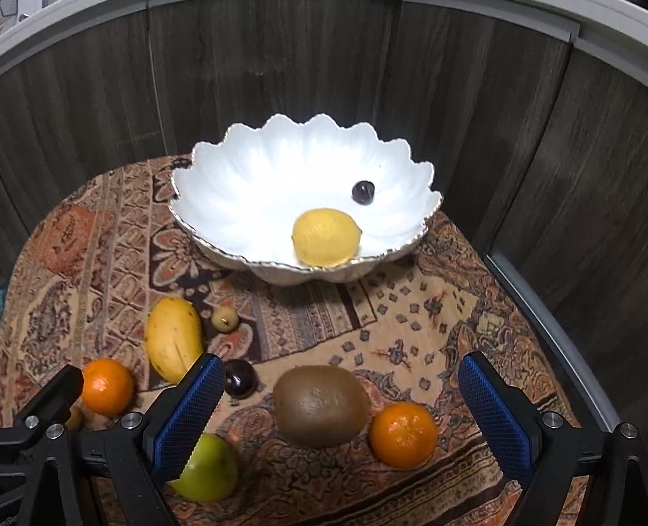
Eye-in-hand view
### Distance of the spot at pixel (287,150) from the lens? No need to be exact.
About 40 cm.

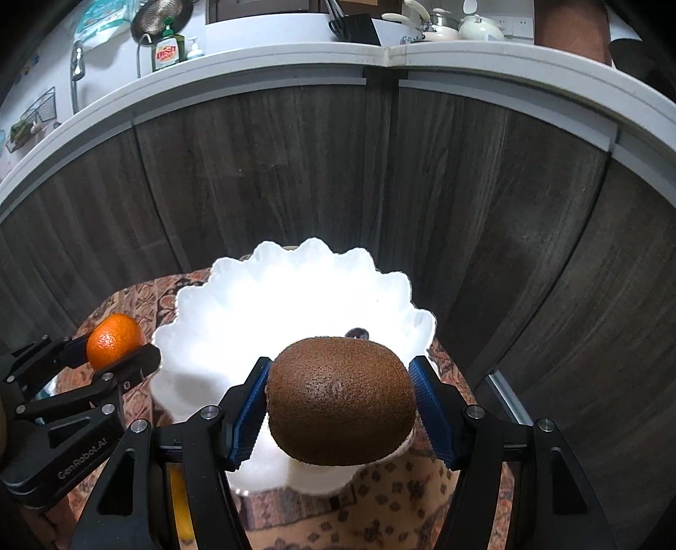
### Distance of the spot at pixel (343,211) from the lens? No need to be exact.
About 52 cm.

